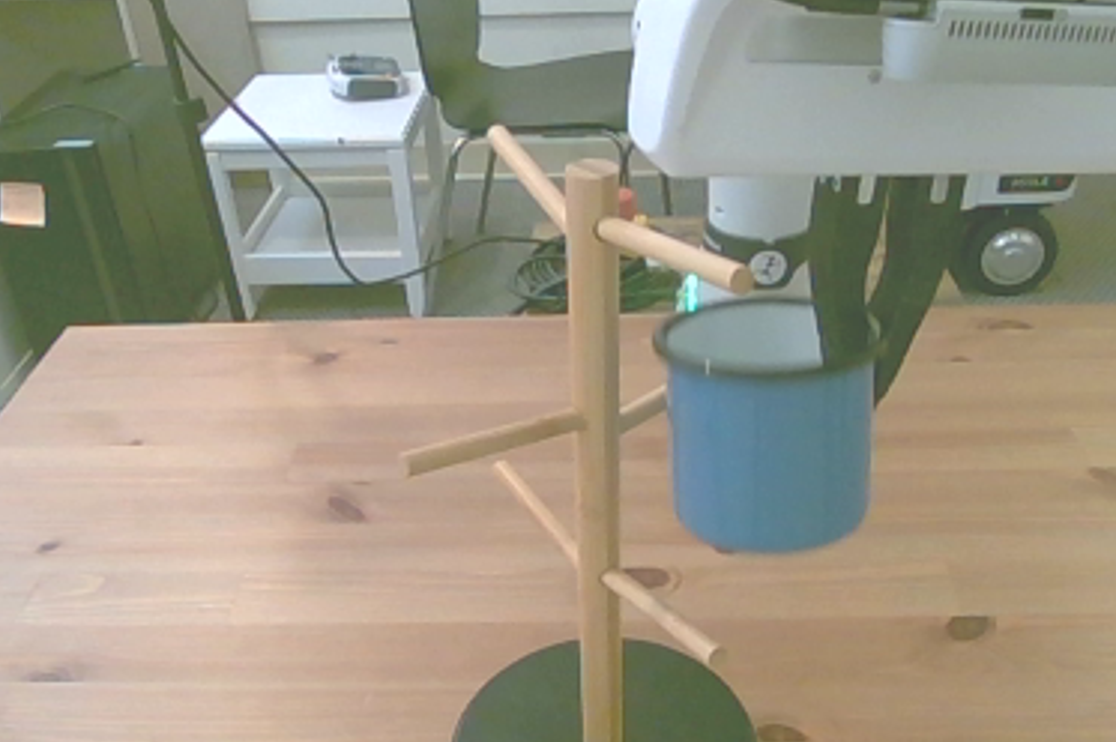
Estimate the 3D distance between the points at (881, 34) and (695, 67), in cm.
7.0
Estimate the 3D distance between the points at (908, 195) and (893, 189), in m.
0.007
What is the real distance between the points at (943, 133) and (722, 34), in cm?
9.5
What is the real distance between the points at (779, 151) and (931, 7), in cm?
7.1
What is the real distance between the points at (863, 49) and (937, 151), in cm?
4.9
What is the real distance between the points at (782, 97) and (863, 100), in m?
0.031
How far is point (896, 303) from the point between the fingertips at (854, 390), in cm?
4.3
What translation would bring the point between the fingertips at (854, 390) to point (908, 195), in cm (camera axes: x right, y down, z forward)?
1.0, -7.2, -4.4
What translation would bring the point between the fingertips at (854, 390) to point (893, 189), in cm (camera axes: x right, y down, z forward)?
0.4, -7.4, -4.7
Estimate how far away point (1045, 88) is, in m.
0.425
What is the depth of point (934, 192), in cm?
43.9
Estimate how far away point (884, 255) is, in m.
0.445
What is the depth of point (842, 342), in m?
0.461
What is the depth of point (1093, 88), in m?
0.430
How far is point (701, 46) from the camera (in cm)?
38.0
